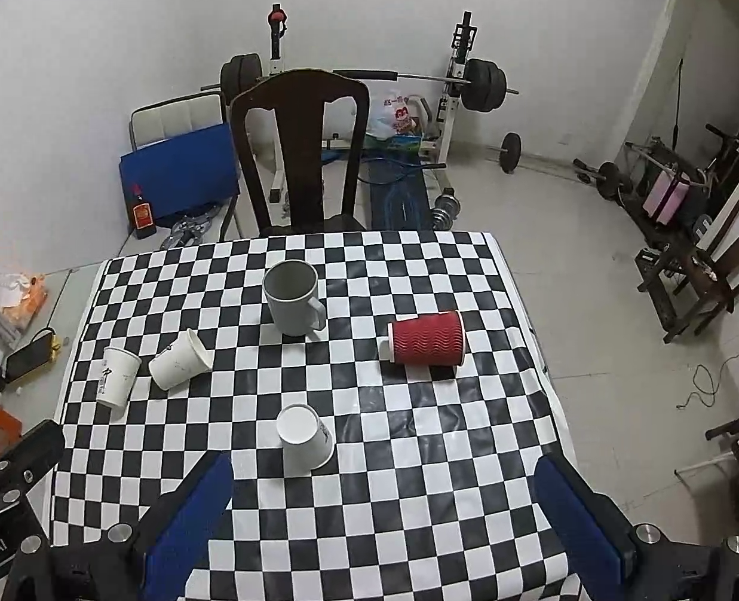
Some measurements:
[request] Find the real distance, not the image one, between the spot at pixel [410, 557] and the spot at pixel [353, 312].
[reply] ~16.2 inches.
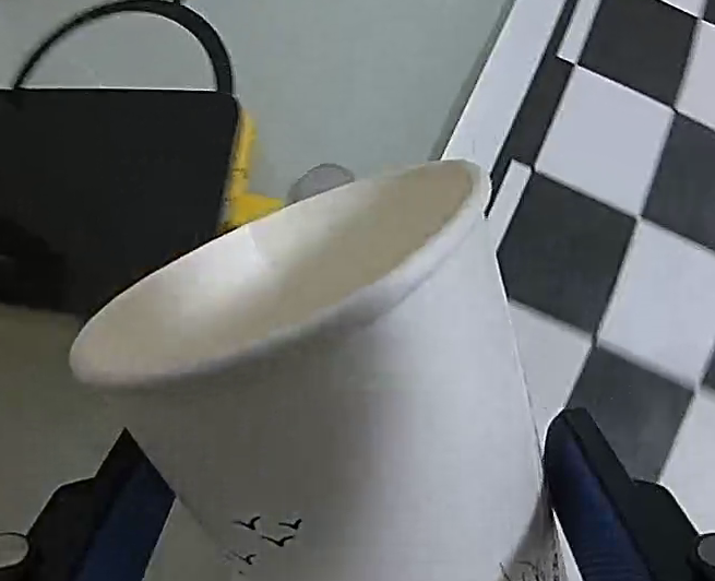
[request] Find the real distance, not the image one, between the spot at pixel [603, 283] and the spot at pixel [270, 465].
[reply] ~7.6 inches.
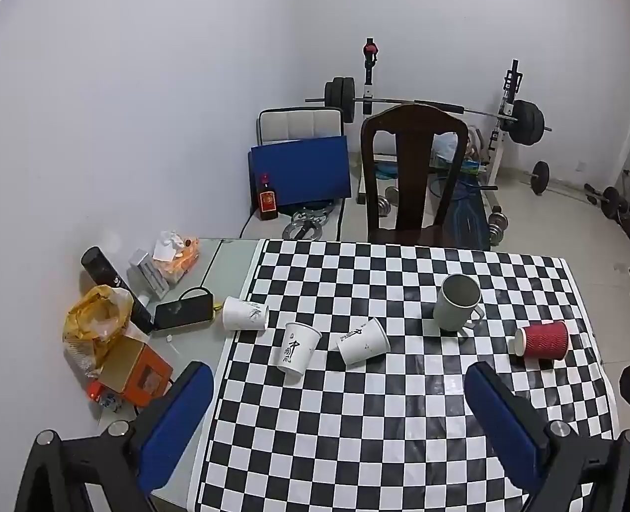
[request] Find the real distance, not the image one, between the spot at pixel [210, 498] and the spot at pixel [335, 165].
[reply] ~52.3 inches.
